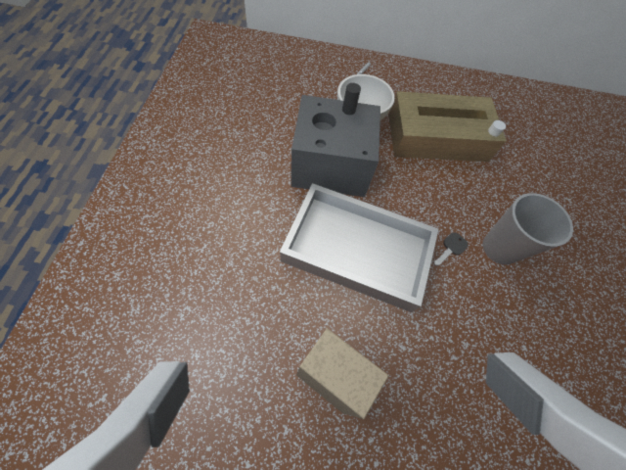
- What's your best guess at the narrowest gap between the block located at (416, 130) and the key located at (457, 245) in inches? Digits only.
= 4.9
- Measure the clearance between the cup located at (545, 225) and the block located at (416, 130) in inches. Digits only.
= 4.4
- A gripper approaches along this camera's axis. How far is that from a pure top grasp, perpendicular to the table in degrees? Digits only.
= 27
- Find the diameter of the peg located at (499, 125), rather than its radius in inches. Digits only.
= 0.7
